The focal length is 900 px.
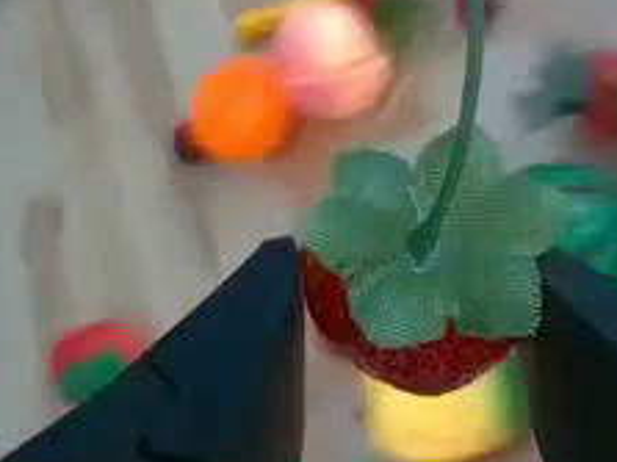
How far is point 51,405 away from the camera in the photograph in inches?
18.94

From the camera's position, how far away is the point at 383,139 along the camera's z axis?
410mm

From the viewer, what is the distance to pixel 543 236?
3.84 inches

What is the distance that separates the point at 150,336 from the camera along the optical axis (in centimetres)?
45.8

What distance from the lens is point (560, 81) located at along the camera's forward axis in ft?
1.11

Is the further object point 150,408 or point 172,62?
point 172,62

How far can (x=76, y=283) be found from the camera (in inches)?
19.58

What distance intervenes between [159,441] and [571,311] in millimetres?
43

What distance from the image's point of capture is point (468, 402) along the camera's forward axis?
0.31 m

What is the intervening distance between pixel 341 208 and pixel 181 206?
0.38 meters

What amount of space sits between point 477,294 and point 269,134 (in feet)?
1.09

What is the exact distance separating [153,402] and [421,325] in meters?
0.03

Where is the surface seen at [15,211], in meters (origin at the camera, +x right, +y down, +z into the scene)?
(-0.174, -0.013, 0.546)

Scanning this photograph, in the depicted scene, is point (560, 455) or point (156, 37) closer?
point (560, 455)

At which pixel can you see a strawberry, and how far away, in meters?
(424, 344), 0.093 meters

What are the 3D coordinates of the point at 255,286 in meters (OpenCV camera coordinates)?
(-0.005, 0.005, 0.093)

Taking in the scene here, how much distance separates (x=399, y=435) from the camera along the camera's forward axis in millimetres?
320

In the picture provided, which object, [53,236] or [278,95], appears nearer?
[278,95]
